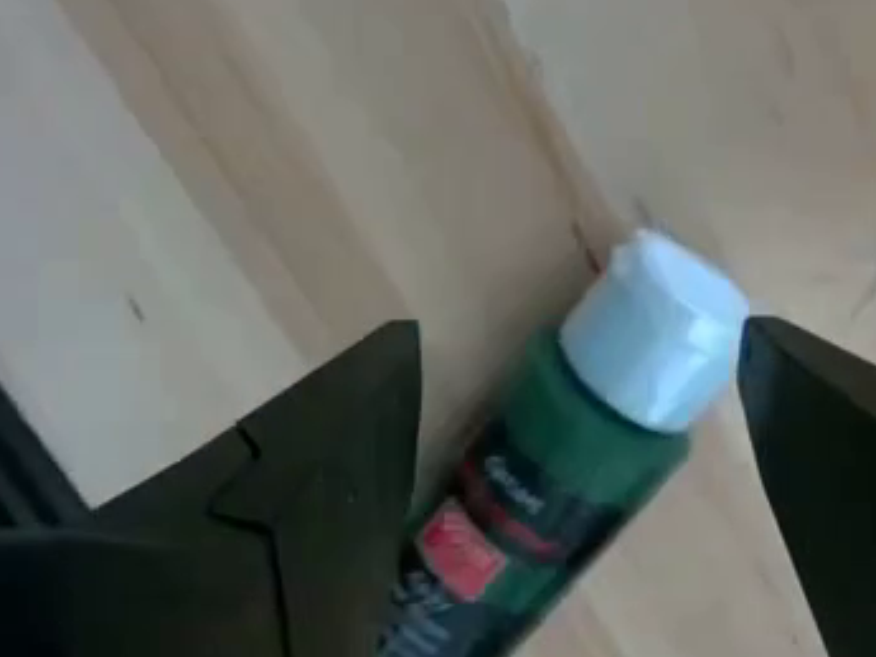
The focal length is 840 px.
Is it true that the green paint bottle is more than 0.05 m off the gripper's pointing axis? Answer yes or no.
no

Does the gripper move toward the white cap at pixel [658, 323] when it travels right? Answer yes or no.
yes

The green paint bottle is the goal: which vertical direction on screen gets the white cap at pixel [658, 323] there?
down

